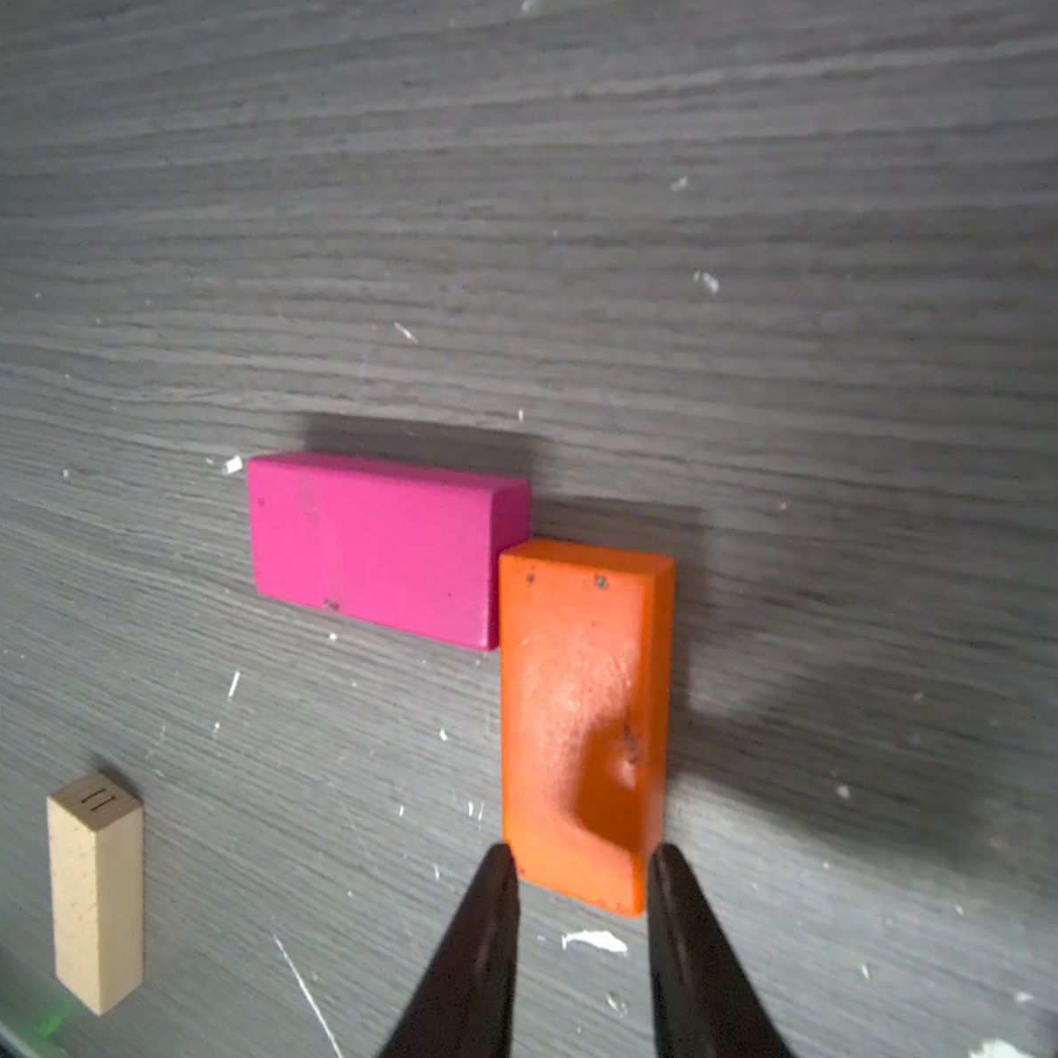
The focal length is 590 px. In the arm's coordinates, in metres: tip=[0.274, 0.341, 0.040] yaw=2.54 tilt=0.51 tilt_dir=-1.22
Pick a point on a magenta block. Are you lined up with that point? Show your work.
Magenta block: at (374, 550)
Where the gripper would land: (613, 844)
Offset right in the picture: about -0.050 m
Offset up in the picture: about 0.043 m
Picture right, in the arm's axes = (cos(yaw), sin(yaw)) = (cos(2.54), sin(2.54)) = (-0.824, 0.566)
Picture up, in the arm's axes = (-sin(yaw), cos(yaw)) = (-0.566, -0.824)
Move = offset right * picture right + offset up * picture up = -0.050 * (-0.824, 0.566) + 0.043 * (-0.566, -0.824) = (0.017, -0.064) m
Target = tip + move = (0.274, 0.341) + (0.017, -0.064) = (0.291, 0.277) m
Distance to move = sqrt(0.017^2 + (-0.064)^2) = 0.066 m
Lined up (within 0.02 m)? 0.066 >= 0.02, so no
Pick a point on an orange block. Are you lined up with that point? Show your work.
Orange block: at (583, 715)
Where the gripper would land: (613, 844)
Offset right in the picture: about -0.006 m
Offset up in the picture: about 0.021 m
Picture right, in the arm's axes = (cos(yaw), sin(yaw)) = (cos(2.54), sin(2.54)) = (-0.824, 0.566)
Picture up, in the arm's axes = (-sin(yaw), cos(yaw)) = (-0.566, -0.824)
Move = offset right * picture right + offset up * picture up = -0.006 * (-0.824, 0.566) + 0.021 * (-0.566, -0.824) = (-0.007, -0.021) m
Target = tip + move = (0.274, 0.341) + (-0.007, -0.021) = (0.267, 0.320) m
Distance to move = sqrt((-0.007)^2 + (-0.021)^2) = 0.022 m
Lined up (within 0.02 m)? 0.022 >= 0.02, so no
